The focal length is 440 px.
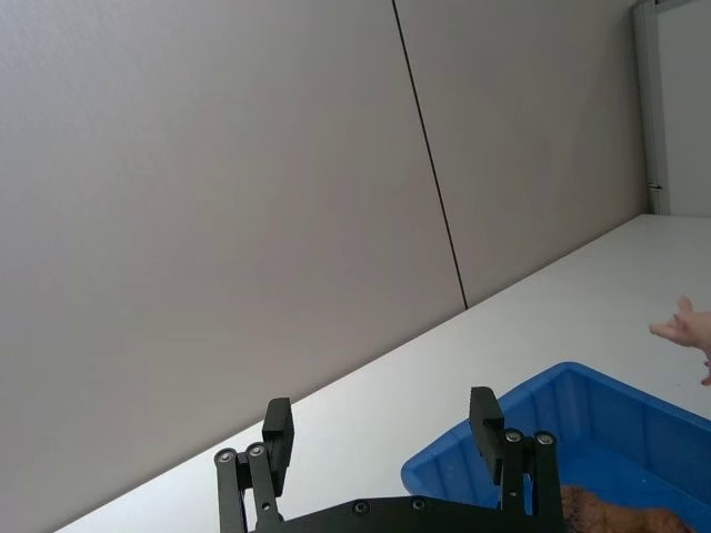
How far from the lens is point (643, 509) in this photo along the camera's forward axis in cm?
27.9

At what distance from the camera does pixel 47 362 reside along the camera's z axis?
42.1cm

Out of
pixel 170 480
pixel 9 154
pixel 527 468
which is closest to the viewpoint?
pixel 527 468

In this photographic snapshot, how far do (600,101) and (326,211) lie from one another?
1.659 ft

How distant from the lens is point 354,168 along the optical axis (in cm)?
54.0

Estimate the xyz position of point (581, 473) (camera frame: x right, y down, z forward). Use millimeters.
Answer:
(174, 166, 337)

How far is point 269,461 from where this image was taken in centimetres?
15.1

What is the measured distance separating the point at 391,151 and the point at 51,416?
473 mm

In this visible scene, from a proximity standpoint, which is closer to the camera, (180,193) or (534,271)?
(180,193)

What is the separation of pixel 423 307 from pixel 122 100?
43.7cm

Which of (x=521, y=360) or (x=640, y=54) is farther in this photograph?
(x=640, y=54)

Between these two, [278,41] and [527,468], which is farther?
[278,41]

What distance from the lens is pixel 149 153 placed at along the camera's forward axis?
44.0cm

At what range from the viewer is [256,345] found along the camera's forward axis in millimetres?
516

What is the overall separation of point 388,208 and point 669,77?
50.3cm

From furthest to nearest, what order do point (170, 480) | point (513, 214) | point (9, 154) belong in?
point (513, 214), point (170, 480), point (9, 154)

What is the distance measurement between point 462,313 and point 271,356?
0.923 ft

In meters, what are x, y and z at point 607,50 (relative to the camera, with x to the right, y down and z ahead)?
(0.399, -0.335, 0.693)

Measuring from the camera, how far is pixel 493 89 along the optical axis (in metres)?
0.61

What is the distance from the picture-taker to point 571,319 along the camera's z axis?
0.55m

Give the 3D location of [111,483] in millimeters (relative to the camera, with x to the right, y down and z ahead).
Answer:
(-263, 239, 464)

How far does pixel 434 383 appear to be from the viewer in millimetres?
501

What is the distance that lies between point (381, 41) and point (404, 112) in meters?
0.09
